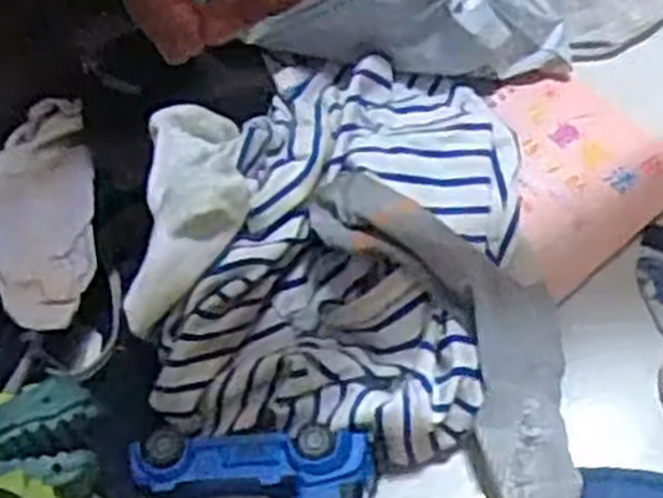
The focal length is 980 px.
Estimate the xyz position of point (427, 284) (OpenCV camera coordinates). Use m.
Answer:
(0.053, 0.019, 0.536)

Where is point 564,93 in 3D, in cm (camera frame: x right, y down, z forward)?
(15.2, -10.1, 63.9)

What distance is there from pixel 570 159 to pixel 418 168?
0.100 m

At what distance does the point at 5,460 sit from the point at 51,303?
0.093 meters

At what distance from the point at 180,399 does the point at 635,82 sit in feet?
1.190

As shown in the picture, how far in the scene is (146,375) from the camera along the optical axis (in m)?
0.555

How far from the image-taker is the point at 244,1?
0.973 ft

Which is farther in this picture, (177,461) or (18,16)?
(18,16)

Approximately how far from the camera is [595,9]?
0.664 meters

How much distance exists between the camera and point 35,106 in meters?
0.640

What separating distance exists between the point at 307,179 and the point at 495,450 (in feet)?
0.586

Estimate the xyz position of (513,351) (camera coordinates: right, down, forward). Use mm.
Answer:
(100, 57, 539)

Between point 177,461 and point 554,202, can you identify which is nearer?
point 177,461

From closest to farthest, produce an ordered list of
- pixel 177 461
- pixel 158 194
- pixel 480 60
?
pixel 177 461 → pixel 158 194 → pixel 480 60

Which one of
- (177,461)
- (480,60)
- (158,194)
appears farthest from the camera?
(480,60)

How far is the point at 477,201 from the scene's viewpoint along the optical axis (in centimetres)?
59.3

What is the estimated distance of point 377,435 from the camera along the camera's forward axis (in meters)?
0.500

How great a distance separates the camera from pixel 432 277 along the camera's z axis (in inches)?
21.10

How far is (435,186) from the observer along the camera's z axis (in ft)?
1.946

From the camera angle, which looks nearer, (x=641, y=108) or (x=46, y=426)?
(x=46, y=426)

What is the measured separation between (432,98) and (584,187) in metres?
0.116

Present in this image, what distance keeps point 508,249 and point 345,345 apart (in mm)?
117

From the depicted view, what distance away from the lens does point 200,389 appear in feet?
1.744
